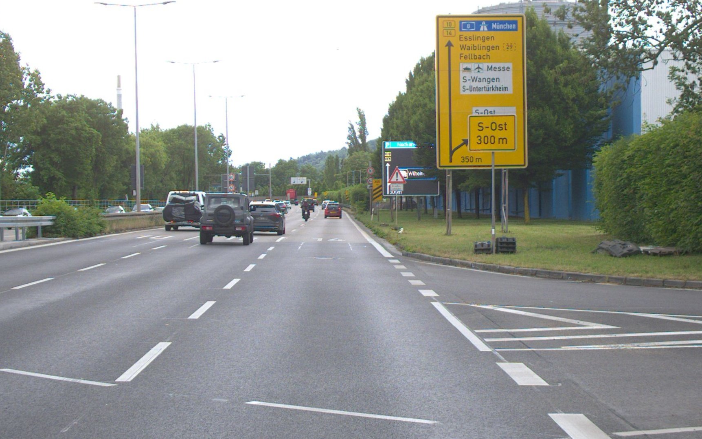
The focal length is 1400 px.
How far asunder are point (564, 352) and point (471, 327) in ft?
8.99

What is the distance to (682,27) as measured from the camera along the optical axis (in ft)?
127

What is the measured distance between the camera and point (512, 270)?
29.7m

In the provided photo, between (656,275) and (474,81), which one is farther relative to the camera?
(474,81)

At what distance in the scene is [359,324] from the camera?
17.0 meters

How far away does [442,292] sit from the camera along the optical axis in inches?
908

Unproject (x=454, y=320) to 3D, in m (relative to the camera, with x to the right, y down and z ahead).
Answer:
(1.31, 1.27, 17.65)

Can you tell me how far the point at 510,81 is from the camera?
50290mm

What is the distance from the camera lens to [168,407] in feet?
34.0

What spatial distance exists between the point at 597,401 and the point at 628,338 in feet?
16.0

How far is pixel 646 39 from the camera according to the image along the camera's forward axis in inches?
1751

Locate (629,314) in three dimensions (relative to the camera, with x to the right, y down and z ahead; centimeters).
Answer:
(377, 127, 1892)

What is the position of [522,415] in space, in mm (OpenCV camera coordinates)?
(1239, 1410, 10089)

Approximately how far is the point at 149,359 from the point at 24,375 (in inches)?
62.2

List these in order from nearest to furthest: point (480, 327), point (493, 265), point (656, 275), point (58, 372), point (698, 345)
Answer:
point (58, 372)
point (698, 345)
point (480, 327)
point (656, 275)
point (493, 265)

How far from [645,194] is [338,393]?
1097 inches

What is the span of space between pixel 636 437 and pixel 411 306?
10470mm

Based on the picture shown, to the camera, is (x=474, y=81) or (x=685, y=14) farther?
(x=474, y=81)

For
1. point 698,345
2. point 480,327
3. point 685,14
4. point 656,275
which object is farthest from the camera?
point 685,14

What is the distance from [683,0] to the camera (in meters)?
38.0

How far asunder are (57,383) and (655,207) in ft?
89.8

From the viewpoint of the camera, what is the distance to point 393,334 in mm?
15781
